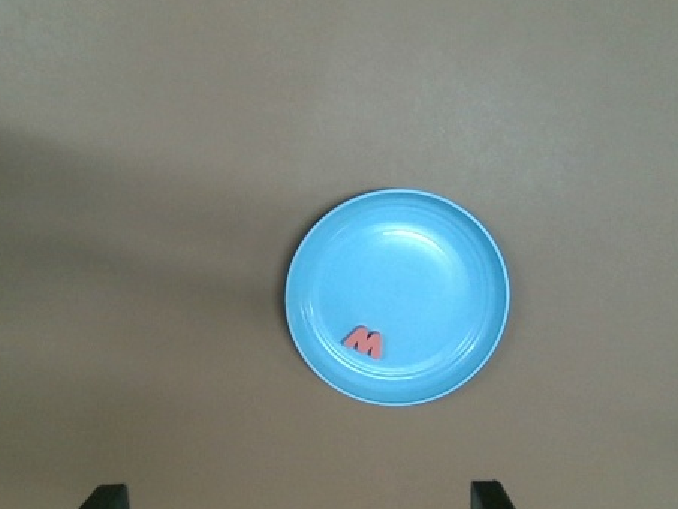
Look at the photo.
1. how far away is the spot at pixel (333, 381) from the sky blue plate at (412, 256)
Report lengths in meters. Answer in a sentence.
The Euclidean distance from the sky blue plate at (412, 256) to the spot at pixel (333, 381) measures 0.134m.
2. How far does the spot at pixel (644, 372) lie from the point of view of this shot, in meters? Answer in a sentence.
Measured from the camera, the spot at pixel (644, 372) is 0.538m away.
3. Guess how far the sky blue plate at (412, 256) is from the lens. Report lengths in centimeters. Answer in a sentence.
In camera coordinates, the sky blue plate at (412, 256) has a depth of 52.1cm.
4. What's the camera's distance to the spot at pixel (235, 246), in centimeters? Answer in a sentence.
Seen from the camera, the spot at pixel (235, 246) lies at a depth of 52.8cm.
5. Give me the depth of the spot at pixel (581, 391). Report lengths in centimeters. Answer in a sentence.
In this image, the depth of the spot at pixel (581, 391) is roughly 54.3cm.
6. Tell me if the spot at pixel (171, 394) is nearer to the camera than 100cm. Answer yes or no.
Yes.
